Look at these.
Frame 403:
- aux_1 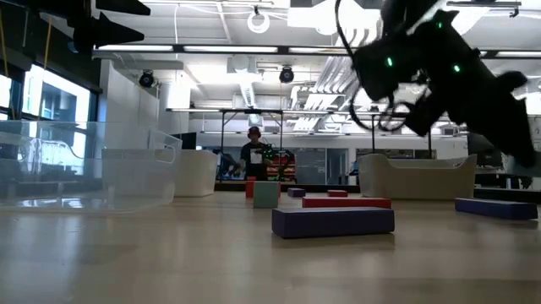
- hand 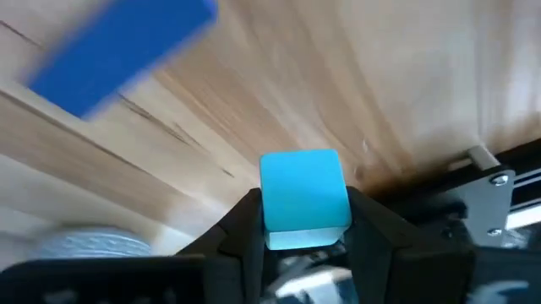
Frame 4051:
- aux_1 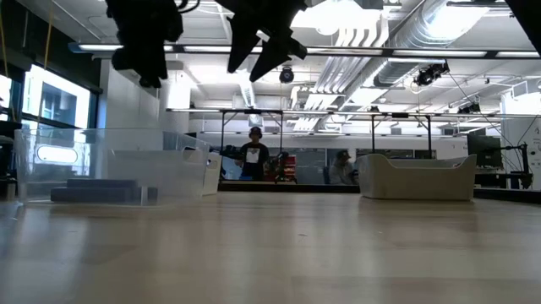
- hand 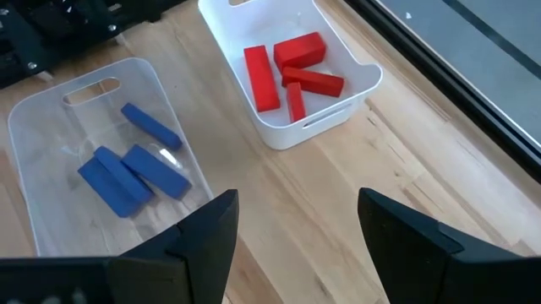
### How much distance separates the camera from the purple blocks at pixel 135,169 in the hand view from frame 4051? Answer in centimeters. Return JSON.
{"result_cm": 30}

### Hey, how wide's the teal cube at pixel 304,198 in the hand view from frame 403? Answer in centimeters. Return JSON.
{"result_cm": 3}

